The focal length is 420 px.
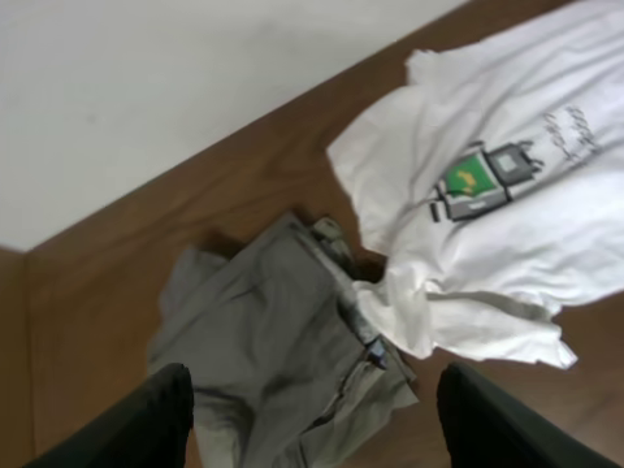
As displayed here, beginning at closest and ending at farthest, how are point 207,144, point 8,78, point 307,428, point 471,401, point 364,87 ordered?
point 471,401, point 307,428, point 8,78, point 364,87, point 207,144

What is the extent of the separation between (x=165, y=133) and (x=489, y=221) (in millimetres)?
491

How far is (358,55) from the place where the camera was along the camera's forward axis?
64.0 centimetres

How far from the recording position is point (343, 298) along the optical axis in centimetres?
48.6

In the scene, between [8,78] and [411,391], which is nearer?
[411,391]

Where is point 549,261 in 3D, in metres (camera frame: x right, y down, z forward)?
(0.272, 0.032, 0.478)

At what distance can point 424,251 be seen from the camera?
1.758ft

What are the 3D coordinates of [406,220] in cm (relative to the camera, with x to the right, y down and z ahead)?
(12.4, -1.8, 55.5)

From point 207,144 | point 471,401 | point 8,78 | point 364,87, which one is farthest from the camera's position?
point 207,144

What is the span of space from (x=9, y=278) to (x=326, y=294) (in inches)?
24.71

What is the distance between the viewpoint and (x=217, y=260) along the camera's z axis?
562mm

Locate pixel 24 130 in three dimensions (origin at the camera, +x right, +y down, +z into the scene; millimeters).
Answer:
(-392, -141, 575)

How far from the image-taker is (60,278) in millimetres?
766

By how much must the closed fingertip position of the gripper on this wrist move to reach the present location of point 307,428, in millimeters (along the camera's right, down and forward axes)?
(-5, 172, 350)

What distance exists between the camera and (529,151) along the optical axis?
0.522 meters

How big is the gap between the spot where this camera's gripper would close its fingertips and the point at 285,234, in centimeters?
43.4

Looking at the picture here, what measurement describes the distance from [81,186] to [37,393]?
0.357 metres

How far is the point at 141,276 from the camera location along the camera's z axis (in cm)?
69.8

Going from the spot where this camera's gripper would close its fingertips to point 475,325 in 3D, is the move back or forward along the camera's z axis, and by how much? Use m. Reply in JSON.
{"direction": "forward", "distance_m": 0.370}

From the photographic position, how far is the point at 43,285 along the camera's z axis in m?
0.777

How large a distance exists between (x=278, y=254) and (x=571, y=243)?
13.45 inches

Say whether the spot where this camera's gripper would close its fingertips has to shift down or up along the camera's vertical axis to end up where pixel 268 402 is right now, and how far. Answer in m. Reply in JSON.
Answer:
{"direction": "down", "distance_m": 0.158}

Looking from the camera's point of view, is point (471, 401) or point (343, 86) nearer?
point (471, 401)

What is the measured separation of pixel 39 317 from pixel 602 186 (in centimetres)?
89.5

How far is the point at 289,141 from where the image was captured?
66.4 cm

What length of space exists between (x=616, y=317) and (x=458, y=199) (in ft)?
0.704
